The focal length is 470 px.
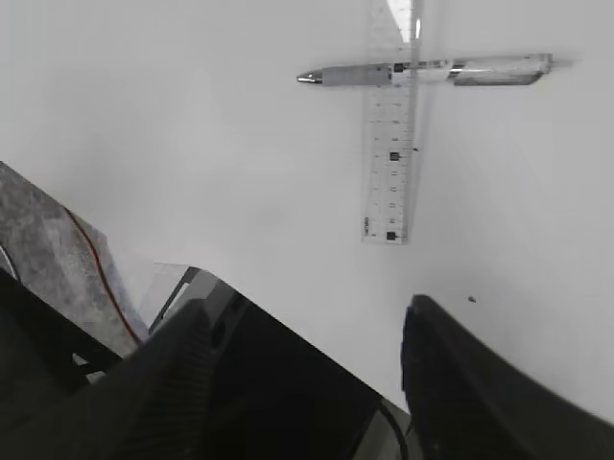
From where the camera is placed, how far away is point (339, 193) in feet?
0.97

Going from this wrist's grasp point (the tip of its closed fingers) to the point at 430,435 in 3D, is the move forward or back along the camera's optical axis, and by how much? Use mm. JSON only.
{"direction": "back", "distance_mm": 23}

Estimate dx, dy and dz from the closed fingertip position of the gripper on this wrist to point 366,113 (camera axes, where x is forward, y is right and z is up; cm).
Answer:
(15.8, 3.5, 8.4)

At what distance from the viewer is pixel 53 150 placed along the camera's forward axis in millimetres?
338

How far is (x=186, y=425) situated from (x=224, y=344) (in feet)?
1.86

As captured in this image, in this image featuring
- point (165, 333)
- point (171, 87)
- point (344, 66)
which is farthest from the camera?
point (171, 87)

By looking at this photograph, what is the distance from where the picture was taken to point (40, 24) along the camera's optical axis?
323 mm

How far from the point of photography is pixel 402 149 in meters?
0.28

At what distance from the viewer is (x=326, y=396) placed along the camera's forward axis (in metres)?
0.63

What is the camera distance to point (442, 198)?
0.28m

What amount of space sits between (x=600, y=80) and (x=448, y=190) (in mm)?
96

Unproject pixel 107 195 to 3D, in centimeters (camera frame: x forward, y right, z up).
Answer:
(33.3, -14.1, 1.2)

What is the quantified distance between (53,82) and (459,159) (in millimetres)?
276

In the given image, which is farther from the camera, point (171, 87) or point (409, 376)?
point (171, 87)

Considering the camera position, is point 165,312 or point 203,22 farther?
point 165,312

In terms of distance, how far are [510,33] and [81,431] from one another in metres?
0.27

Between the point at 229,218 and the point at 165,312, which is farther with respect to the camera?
the point at 165,312

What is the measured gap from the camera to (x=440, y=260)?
0.29 meters

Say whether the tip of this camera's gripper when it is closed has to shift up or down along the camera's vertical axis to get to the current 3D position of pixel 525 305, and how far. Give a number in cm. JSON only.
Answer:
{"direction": "down", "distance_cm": 3.0}

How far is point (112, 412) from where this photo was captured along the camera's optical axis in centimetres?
7.2

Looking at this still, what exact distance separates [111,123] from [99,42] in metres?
0.05

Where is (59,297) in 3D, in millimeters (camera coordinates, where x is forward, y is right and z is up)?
(1263, -665, -229)

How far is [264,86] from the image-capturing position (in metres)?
0.29

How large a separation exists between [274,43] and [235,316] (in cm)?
49.1

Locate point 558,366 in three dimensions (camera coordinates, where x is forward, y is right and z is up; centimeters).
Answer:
(28.3, 14.9, -9.2)

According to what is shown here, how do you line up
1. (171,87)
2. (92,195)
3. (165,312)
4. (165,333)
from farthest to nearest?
(165,312)
(92,195)
(171,87)
(165,333)

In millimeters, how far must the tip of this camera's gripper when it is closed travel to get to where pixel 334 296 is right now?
190
